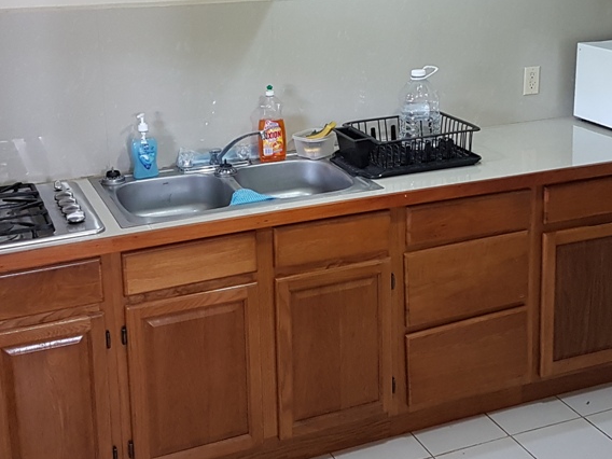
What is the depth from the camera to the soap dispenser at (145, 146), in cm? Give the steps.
Edge pixels: (141, 112), (144, 178)
Actual span across the line of sight ≈ 21.7 cm
Span in the image = √((144 - 141)² + (178 - 112)²) = 66 px
Focal length ≈ 970 px
Distance from the camera = focal length · actual span / span in the image = 970 · 21.7 / 66 = 318.9 cm
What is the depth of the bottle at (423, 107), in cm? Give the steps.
Edge pixels: (420, 67), (420, 141)
Actual span across the line of sight ≈ 26.3 cm
Span in the image = 141 - 67 = 74 px
Distance from the camera = focal length · actual span / span in the image = 970 · 26.3 / 74 = 344.7 cm
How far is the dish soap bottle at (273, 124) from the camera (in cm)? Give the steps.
Edge pixels: (268, 85), (273, 161)
Actual span across the line of sight ≈ 26.1 cm
Span in the image = √((273 - 268)² + (161 - 85)²) = 76 px
Distance from the camera = focal length · actual span / span in the image = 970 · 26.1 / 76 = 333.1 cm
